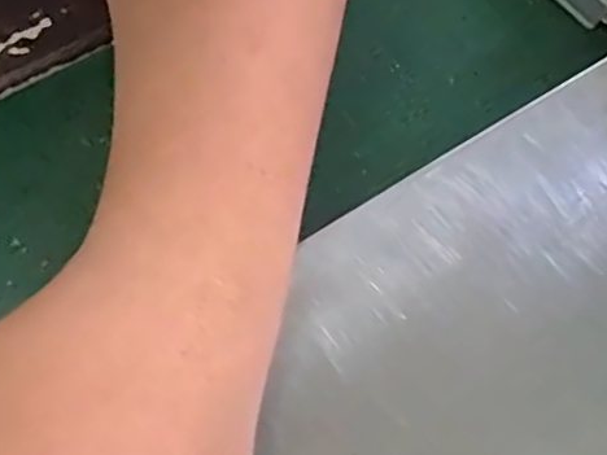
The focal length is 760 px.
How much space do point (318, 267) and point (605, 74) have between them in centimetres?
12.2

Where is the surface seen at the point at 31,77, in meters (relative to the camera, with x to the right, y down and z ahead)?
(-0.096, -0.054, 0.261)

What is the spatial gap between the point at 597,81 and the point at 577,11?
0.138ft

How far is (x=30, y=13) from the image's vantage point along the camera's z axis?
0.265 m

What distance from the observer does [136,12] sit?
0.225 metres

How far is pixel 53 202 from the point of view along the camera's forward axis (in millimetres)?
251

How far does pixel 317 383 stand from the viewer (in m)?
0.251

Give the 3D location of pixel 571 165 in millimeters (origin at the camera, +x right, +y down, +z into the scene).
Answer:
(88, -21, 251)

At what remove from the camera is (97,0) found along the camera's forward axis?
26.7cm

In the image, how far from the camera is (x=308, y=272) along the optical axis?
0.240 metres

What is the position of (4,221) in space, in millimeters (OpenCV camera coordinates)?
(-99, -3, 248)

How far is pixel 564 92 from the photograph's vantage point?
260mm

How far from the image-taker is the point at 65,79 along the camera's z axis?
263 mm

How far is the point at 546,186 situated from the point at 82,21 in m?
0.171

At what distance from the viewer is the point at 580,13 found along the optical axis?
289mm
